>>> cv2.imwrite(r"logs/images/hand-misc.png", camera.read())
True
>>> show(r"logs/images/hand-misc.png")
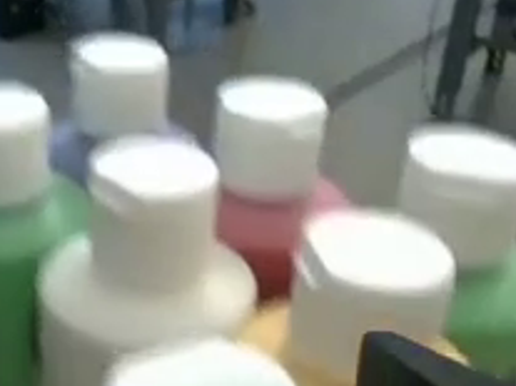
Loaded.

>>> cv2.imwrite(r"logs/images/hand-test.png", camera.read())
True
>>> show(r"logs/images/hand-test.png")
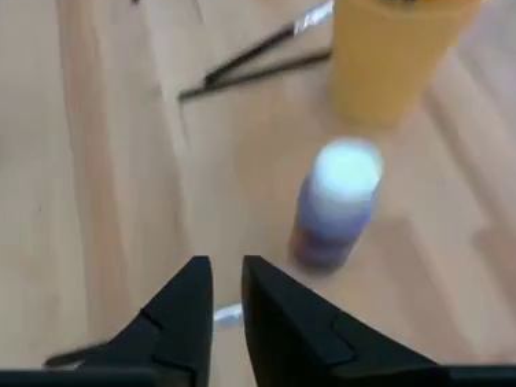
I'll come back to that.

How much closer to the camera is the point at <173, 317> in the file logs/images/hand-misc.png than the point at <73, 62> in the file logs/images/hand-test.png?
0.188 m.

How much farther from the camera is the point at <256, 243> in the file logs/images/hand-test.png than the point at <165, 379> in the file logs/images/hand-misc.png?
0.175 m.

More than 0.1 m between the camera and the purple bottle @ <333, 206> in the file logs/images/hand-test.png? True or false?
True.

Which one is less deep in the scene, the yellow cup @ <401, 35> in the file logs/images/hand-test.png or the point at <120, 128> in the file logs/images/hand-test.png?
The yellow cup @ <401, 35> in the file logs/images/hand-test.png.

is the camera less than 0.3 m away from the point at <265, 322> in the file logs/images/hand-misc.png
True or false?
True.

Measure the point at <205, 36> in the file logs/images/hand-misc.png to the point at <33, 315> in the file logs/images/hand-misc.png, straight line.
3.368 m.

